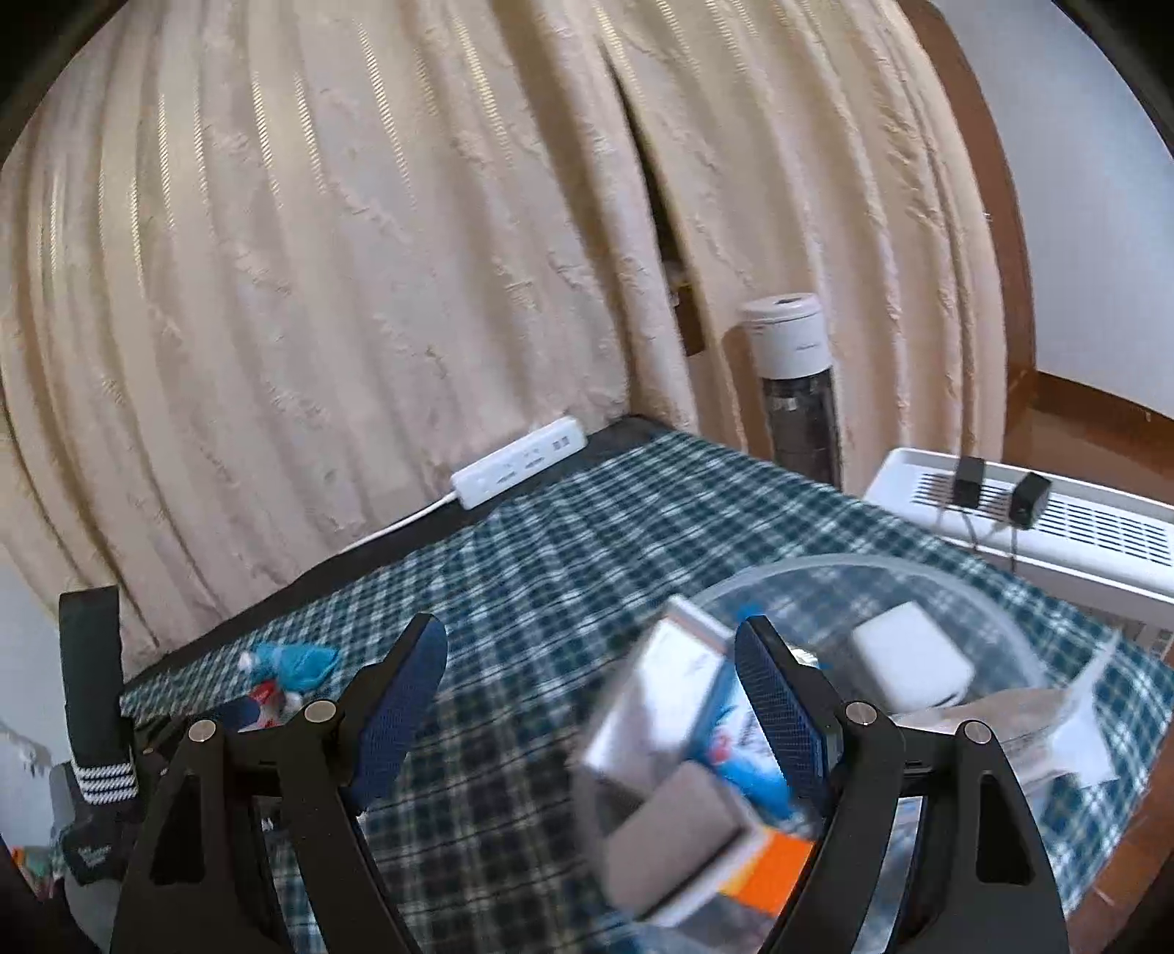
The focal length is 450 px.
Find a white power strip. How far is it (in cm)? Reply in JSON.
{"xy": [536, 452], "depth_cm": 59.4}
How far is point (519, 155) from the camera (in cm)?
46.7
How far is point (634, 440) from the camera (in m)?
0.579
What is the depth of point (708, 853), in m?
0.107
